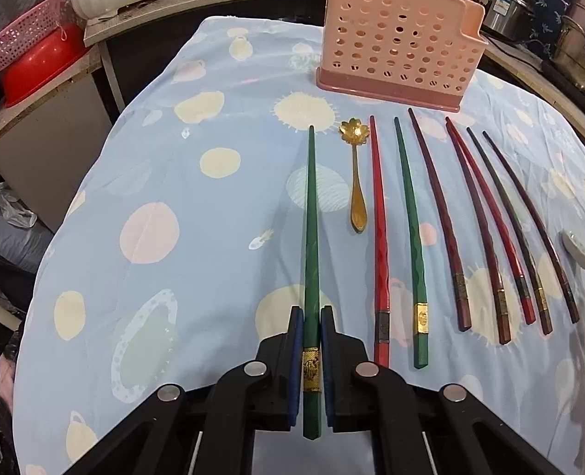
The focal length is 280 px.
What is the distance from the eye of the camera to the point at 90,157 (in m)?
0.545

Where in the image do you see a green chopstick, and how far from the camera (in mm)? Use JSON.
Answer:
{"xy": [311, 236], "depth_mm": 184}

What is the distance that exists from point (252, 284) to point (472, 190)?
0.203 meters

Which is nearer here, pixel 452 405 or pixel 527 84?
pixel 452 405

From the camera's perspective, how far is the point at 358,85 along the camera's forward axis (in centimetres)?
27.9

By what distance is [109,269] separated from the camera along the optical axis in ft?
0.533

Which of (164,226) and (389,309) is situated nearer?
(389,309)

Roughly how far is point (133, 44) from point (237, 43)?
302 millimetres

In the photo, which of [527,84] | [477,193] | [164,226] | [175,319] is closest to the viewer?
[175,319]

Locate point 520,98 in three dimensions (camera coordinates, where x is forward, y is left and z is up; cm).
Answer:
(33.2, -39.4, 24.9)

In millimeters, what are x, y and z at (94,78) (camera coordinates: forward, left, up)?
(418, 426, 335)

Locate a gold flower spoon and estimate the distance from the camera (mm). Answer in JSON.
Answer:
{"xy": [355, 176], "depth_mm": 218}

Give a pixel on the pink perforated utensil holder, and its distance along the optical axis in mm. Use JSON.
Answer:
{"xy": [398, 45], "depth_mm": 228}

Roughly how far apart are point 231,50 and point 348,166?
25.9 centimetres

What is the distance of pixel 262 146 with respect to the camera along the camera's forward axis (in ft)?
0.751

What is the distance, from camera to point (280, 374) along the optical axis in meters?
0.073

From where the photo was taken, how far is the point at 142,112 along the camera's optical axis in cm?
25.3

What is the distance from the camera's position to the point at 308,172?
0.216 meters

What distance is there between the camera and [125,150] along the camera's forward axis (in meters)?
0.223
